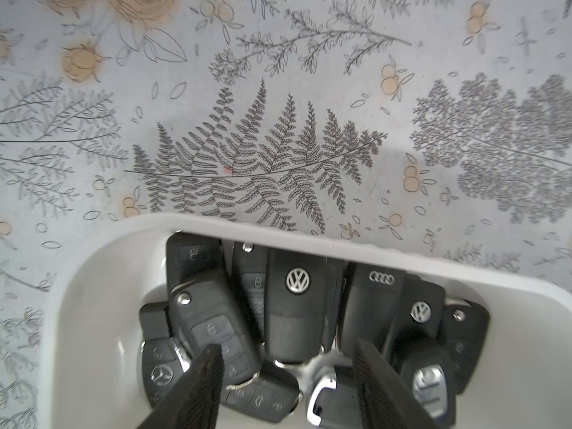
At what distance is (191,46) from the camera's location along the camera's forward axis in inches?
5.54

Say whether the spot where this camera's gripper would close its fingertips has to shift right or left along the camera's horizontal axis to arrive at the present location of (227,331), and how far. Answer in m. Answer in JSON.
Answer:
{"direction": "left", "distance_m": 0.032}

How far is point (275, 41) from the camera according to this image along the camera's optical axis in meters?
0.143

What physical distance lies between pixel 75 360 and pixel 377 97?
0.203m

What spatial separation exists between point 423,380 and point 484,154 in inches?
5.48

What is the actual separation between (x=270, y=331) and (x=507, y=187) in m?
0.179

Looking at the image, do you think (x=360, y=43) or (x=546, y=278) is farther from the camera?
(x=546, y=278)

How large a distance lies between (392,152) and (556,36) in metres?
0.120

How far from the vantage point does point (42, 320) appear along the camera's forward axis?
15.9 cm

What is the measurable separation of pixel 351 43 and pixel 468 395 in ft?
0.765

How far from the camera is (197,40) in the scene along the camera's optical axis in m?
0.140

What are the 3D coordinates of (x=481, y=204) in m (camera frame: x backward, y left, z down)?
(-0.165, -0.132, -0.006)

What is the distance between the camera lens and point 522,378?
0.463 feet

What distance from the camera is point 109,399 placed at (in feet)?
0.441

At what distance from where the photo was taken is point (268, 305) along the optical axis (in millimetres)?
133

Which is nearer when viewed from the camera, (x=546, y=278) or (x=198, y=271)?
(x=198, y=271)

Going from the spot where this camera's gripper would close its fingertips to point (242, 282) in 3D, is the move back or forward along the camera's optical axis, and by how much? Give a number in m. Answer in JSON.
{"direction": "forward", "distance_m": 0.049}

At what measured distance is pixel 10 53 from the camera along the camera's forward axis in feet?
0.444

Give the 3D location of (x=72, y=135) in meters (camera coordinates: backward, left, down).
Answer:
(-0.143, 0.128, -0.044)

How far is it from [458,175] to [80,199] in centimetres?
24.3

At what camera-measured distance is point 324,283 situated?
0.445 ft

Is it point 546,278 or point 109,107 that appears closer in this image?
point 109,107

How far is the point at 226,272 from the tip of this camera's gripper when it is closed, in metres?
0.055

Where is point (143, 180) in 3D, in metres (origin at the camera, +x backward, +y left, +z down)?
(-0.149, 0.089, -0.020)

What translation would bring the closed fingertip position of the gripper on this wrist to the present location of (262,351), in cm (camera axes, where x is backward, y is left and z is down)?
(-5.0, 1.4, 2.7)
